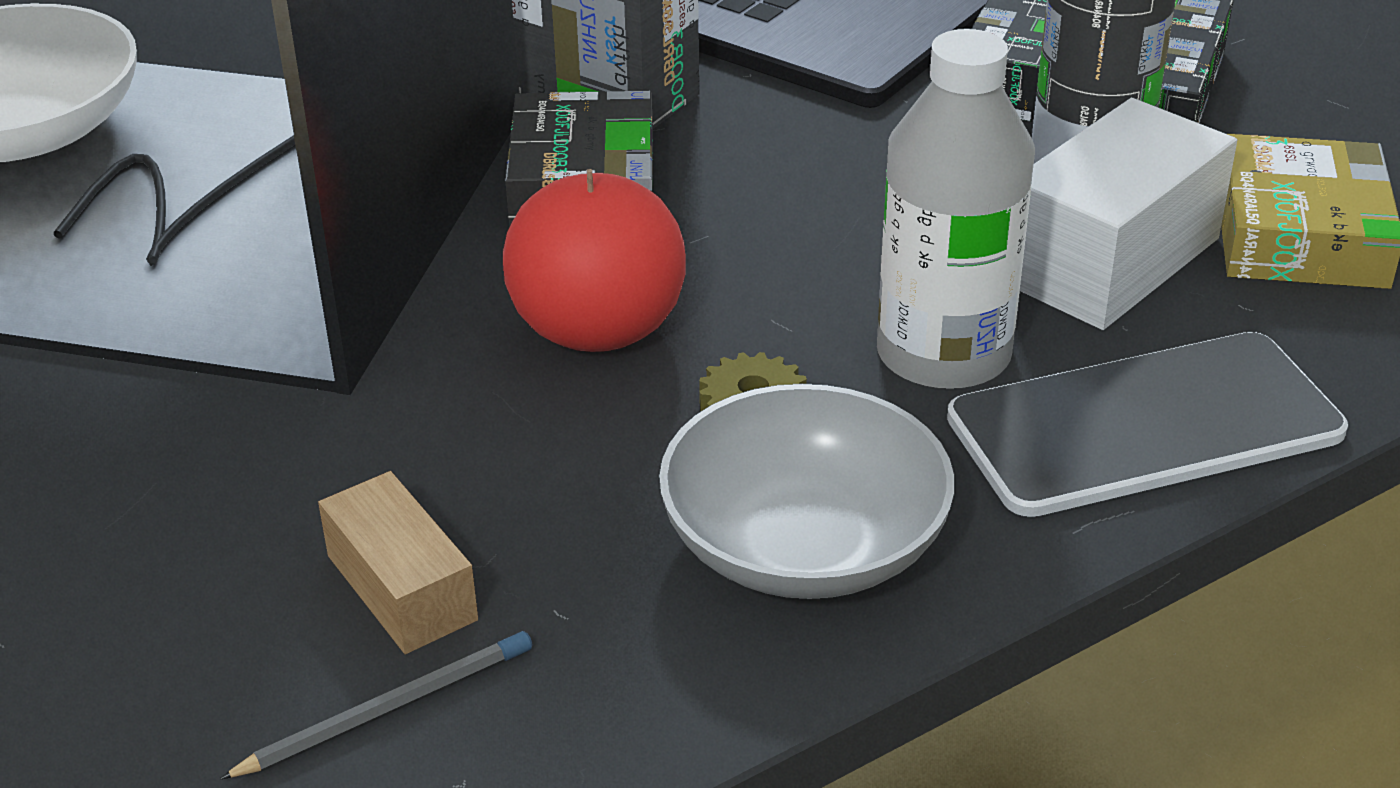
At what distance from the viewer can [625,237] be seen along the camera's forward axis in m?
0.808

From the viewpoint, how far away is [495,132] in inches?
38.53

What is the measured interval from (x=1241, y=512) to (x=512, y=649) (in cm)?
29.7

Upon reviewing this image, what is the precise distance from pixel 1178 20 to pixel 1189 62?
0.046 meters

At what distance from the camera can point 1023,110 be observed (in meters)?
1.003

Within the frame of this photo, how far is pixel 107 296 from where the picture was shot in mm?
881

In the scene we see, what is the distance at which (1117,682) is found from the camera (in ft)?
4.929

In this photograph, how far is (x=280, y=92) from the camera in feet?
3.370

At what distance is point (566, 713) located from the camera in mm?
686

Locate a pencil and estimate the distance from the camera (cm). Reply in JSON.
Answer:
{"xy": [382, 705], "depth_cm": 68.2}

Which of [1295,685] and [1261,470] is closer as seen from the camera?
[1261,470]

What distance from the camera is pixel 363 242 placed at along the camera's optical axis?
82.2cm

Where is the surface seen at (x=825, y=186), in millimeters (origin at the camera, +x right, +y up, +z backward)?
(63, 104, -959)

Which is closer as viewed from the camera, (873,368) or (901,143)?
(901,143)

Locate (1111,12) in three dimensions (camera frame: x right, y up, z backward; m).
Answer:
(0.191, 0.177, -0.885)

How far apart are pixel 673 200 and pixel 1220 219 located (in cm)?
26.5

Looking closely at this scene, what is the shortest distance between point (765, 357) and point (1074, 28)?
0.738 feet

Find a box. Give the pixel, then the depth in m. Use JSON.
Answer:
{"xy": [577, 139], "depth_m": 0.943}

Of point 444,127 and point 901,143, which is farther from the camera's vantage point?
point 444,127
